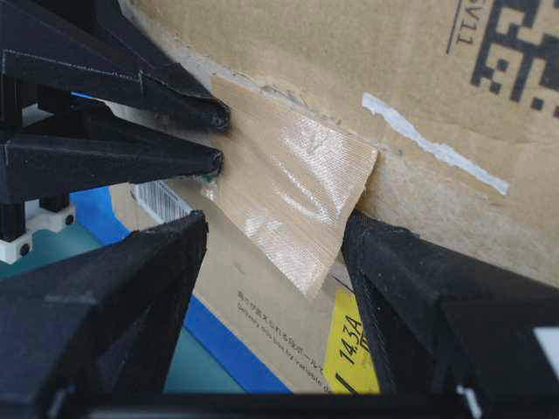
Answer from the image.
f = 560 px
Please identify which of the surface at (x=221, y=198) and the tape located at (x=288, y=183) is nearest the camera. The tape located at (x=288, y=183)
